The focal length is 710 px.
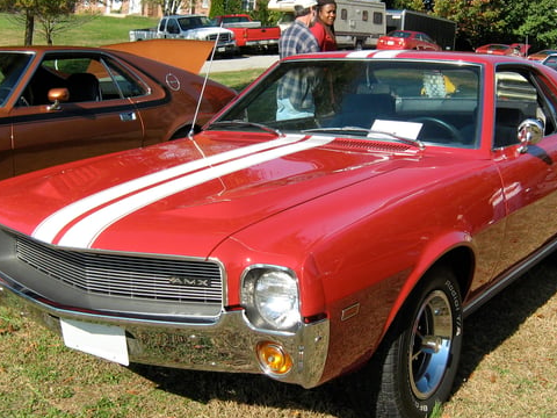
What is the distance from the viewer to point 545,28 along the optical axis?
45923 mm

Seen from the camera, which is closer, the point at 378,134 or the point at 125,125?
the point at 378,134

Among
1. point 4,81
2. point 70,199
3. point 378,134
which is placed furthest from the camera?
point 4,81

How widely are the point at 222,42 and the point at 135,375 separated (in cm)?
2599

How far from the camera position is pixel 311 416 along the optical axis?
3069 millimetres

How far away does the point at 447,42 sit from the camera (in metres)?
39.1

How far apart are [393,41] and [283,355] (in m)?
28.1

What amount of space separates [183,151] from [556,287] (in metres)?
2.68

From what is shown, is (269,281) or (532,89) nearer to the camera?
(269,281)

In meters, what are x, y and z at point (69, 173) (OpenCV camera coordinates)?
(-1.00, -0.17, 3.41)

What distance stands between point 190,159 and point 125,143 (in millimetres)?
2572

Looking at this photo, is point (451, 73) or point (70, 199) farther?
point (451, 73)

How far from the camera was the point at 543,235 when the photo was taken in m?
4.02

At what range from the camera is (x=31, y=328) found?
391 cm

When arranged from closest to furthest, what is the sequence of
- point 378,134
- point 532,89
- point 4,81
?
point 378,134, point 532,89, point 4,81

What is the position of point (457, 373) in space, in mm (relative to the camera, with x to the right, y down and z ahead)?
(886, 811, 3536)

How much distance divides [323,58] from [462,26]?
136 ft

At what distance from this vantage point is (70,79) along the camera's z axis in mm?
6008

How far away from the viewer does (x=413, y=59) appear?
3.90m

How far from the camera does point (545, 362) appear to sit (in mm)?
3662

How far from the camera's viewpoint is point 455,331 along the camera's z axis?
3.16 meters

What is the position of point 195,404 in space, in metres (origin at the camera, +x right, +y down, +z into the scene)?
(-0.37, 0.87, 3.16)

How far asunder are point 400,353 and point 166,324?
0.92 meters
